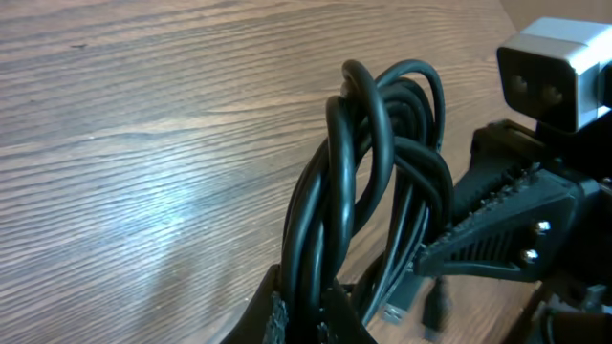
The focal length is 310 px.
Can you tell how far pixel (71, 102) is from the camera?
Approximately 226mm

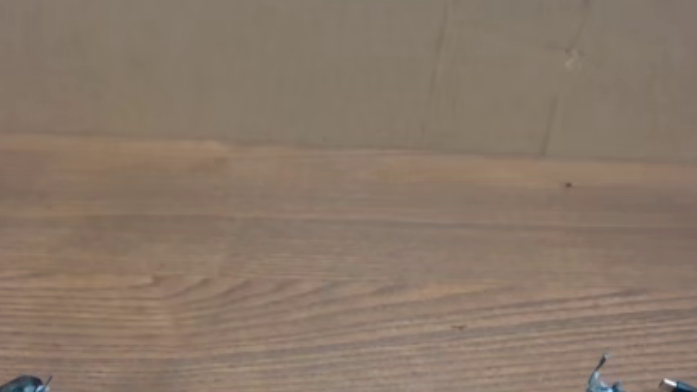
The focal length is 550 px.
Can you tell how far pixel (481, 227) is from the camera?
Approximately 497mm

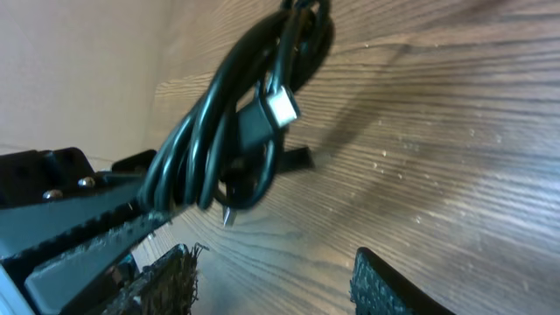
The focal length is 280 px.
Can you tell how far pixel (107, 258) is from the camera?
Approximately 120mm

